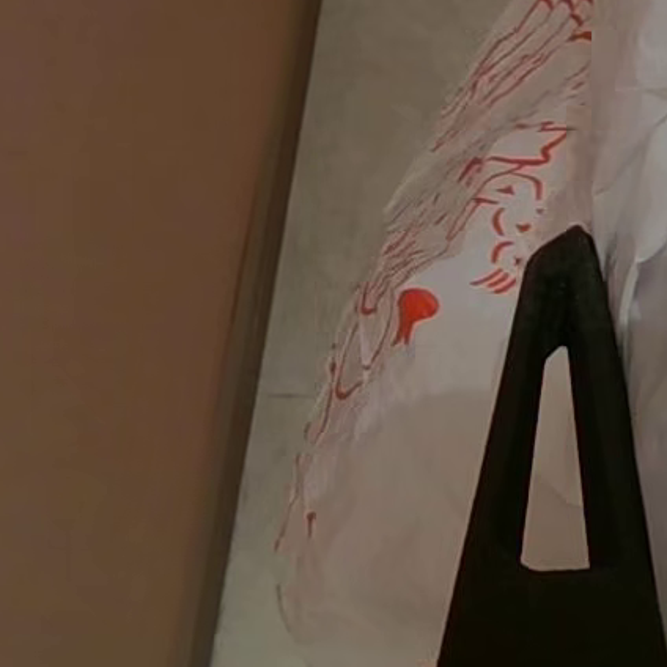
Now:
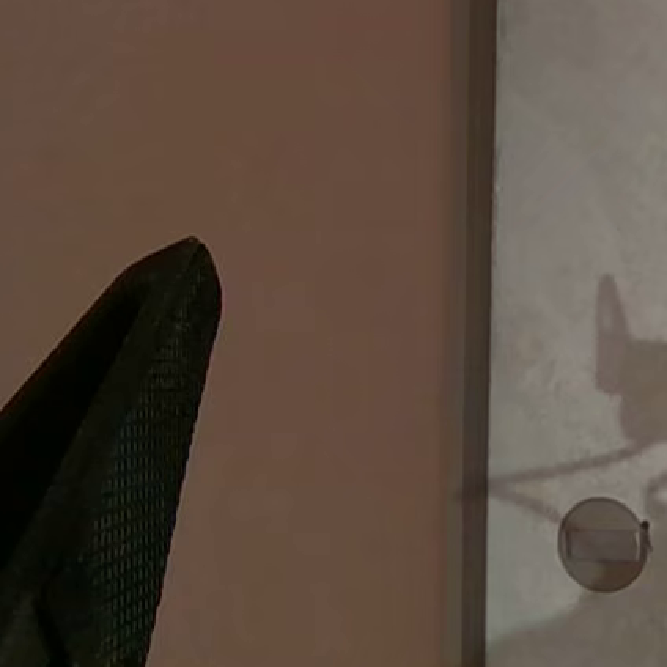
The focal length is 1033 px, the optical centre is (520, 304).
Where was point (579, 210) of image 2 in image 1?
[292, 664]
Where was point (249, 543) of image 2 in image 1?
out of view
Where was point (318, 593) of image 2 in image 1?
out of view
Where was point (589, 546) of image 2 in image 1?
out of view
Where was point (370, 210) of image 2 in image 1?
out of view
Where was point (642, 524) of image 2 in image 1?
out of view
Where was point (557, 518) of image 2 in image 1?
out of view
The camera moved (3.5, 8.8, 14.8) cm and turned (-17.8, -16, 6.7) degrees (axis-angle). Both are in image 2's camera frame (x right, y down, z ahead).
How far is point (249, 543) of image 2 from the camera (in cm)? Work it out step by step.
Match in image 1: out of view, so can't triangulate
Depth by eye: about 50.0 cm
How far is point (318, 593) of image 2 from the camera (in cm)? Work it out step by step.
Match in image 1: out of view, so can't triangulate
Depth by eye: about 55.1 cm
